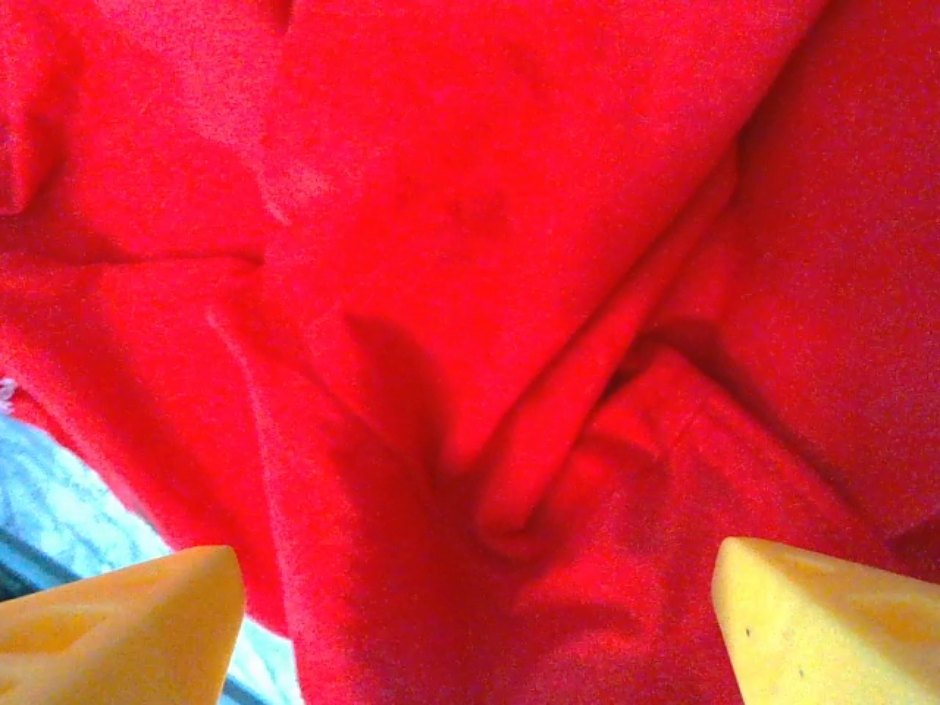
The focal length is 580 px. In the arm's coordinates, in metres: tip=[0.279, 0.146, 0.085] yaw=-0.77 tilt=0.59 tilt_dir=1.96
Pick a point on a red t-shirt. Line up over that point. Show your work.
Red t-shirt: pixel (498, 366)
Going straight down, the gripper lands at: (591, 458)
Gap right in the picture ≈ -0.022 m
Gap up in the picture ≈ 0.022 m
Picture right, in the arm's axes = (cos(yaw), sin(yaw)) = (cos(-0.77), sin(-0.77)) = (0.718, -0.696)
Picture up, in the arm's axes = (-sin(yaw), cos(yaw)) = (0.696, 0.718)
Move = gap right × picture right + gap up × picture up = -0.022 × (0.718, -0.696) + 0.022 × (0.696, 0.718) = (0.000, 0.031) m
Goal = tip + move = (0.279, 0.146) + (0.000, 0.031) = (0.279, 0.177) m
Distance to move = √(0.000² + 0.031²) = 0.031 m
Lined up before moving (within 0.02 m)? 0.031 ≥ 0.02, so no
